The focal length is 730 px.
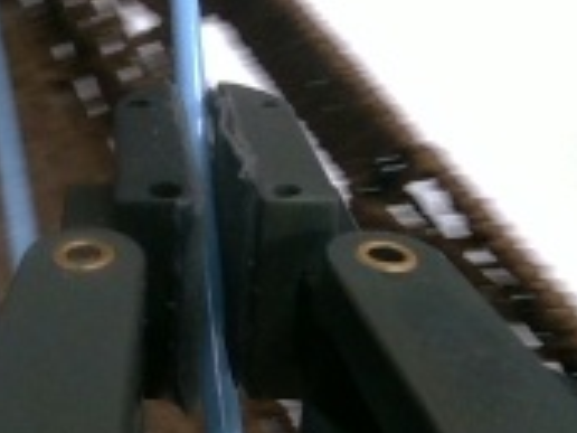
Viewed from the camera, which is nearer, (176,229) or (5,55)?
(176,229)

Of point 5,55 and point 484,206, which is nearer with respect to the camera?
point 484,206

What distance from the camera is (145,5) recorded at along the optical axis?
0.816 feet

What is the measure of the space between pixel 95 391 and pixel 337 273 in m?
0.03

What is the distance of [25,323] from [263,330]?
0.03 m

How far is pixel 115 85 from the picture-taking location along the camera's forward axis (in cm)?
26.7

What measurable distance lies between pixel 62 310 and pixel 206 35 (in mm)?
307

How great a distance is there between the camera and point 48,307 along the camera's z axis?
68mm

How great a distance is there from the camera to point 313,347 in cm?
8.6

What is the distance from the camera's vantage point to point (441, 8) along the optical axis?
1.604 feet

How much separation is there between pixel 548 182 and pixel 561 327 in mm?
263

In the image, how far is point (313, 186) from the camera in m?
0.09

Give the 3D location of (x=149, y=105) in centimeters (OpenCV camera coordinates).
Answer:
(-2.2, -1.8, 11.4)

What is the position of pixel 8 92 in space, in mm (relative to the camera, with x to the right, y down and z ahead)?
(-111, -49, 274)

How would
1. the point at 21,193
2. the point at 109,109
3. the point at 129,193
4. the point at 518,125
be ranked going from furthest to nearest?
the point at 518,125
the point at 109,109
the point at 21,193
the point at 129,193

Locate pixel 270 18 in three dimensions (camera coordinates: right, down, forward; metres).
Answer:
(-0.006, -0.059, 0.218)

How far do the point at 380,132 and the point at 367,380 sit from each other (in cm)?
14.1

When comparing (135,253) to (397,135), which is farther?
(397,135)

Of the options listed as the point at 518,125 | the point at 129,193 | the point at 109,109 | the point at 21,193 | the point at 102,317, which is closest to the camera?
the point at 102,317

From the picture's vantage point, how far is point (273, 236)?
86 millimetres

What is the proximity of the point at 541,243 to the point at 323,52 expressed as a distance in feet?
0.77

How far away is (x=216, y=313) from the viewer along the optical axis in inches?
3.83

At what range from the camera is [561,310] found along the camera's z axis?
0.19 meters
